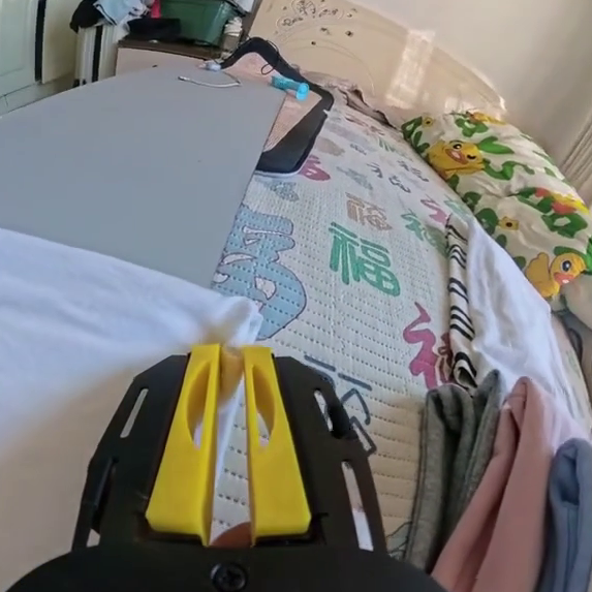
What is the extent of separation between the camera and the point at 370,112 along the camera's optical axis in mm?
1560

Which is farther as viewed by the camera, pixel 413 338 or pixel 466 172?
pixel 466 172

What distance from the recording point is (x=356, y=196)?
52.8 centimetres

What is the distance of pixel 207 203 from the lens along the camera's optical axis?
0.320 metres

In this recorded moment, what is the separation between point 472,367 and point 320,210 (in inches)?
11.24

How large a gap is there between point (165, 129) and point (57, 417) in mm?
481

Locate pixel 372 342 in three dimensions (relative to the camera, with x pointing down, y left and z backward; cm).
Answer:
(4.4, -7.8, -29.2)

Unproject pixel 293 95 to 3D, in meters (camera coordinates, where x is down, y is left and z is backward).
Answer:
(-0.867, -0.033, -1.138)

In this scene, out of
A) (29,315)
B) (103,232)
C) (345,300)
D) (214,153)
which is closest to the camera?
(29,315)

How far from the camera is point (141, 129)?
403 mm

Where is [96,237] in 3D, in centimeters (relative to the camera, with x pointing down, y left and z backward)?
(-6.0, 17.1, -21.7)

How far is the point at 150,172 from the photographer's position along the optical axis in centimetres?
32.3

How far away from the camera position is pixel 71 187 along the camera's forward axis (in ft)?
0.817

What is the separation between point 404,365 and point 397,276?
14.7 centimetres

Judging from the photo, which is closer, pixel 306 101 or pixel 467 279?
pixel 467 279

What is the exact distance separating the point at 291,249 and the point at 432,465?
25.7 centimetres

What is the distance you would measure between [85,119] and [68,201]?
291mm

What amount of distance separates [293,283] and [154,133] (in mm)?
353

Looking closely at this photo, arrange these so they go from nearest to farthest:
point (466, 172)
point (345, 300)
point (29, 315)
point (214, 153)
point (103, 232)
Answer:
point (29, 315)
point (103, 232)
point (345, 300)
point (214, 153)
point (466, 172)

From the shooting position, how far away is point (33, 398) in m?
0.117

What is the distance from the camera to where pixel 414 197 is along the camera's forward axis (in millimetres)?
702

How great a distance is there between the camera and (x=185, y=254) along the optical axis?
0.817 ft

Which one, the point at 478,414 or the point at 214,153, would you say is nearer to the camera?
the point at 478,414
